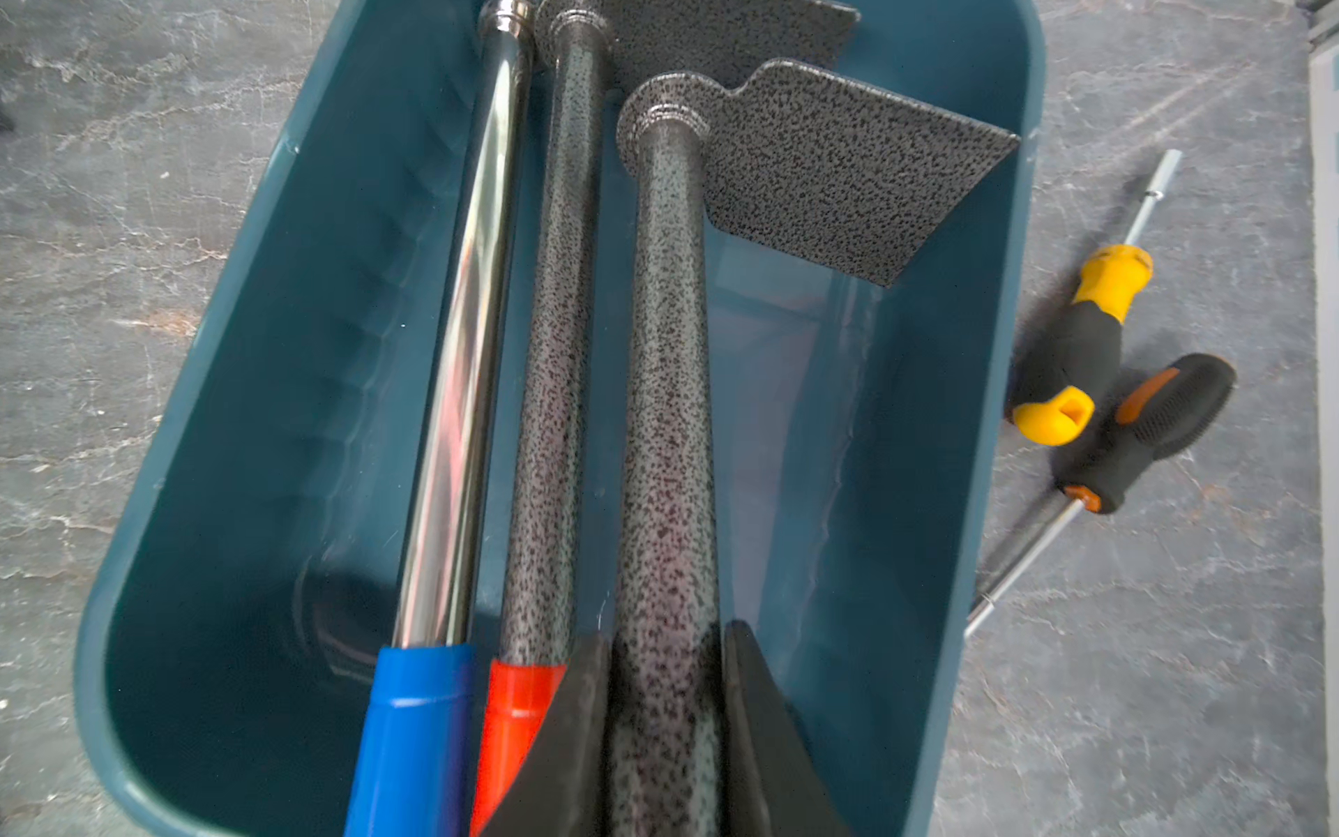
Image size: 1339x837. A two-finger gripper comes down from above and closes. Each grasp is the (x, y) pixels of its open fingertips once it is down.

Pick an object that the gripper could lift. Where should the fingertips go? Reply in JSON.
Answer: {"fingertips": [[994, 349], [1094, 419]]}

